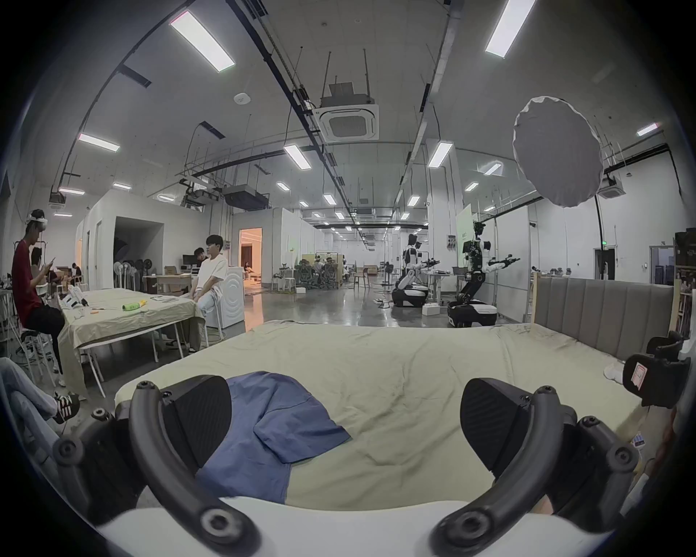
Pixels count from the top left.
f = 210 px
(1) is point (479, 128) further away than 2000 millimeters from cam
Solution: yes
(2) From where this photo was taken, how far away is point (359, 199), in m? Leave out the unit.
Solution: 9.084
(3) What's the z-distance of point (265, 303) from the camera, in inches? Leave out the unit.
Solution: 186.7
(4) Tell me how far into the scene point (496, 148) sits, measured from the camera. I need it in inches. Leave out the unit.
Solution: 204.1
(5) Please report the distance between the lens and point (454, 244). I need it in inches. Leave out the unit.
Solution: 229.8
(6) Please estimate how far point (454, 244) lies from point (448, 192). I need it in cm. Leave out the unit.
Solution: 174.7
